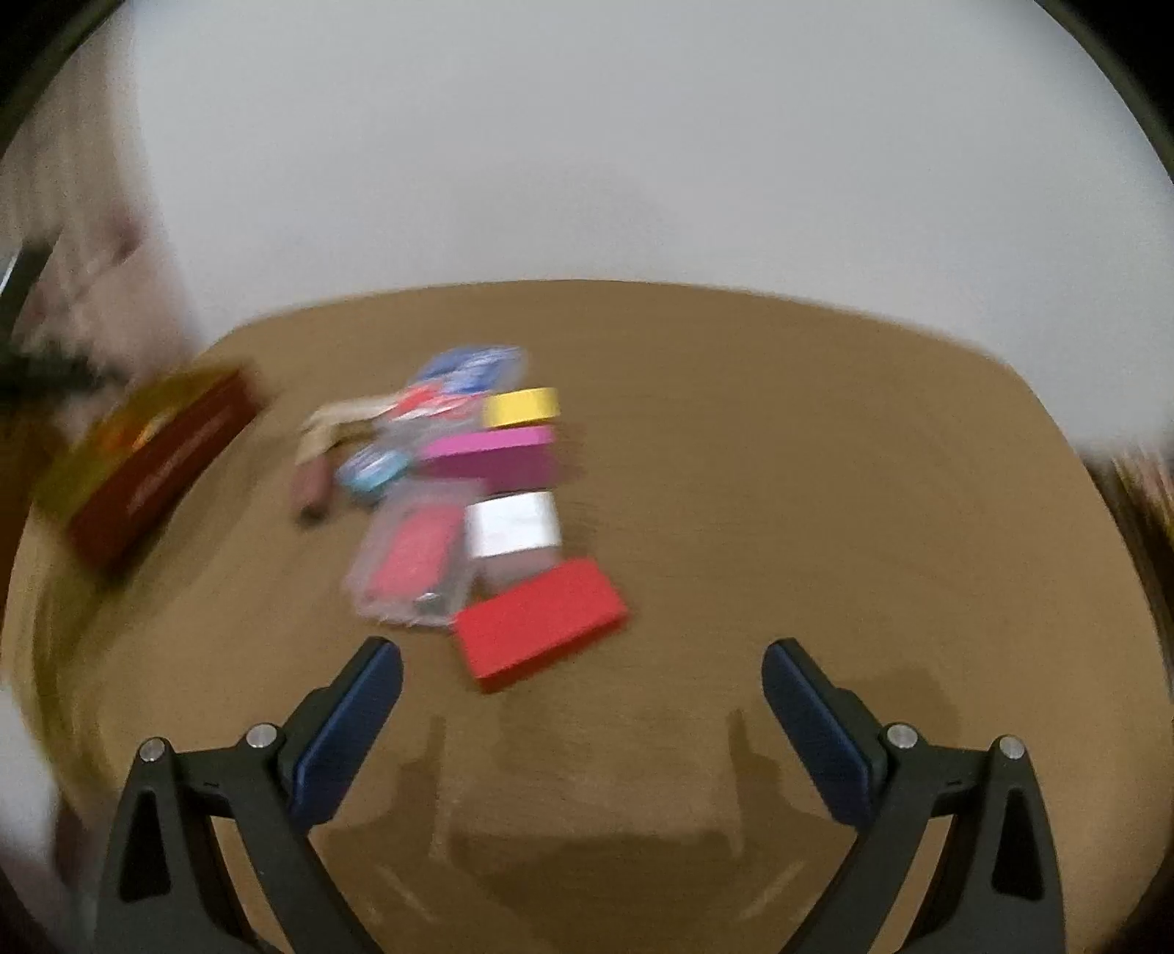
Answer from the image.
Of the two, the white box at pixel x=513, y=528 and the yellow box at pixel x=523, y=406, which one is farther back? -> the yellow box
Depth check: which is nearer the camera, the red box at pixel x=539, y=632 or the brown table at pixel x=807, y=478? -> the red box
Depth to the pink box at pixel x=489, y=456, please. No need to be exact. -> 23 centimetres
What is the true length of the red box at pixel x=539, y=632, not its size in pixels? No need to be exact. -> 7 centimetres
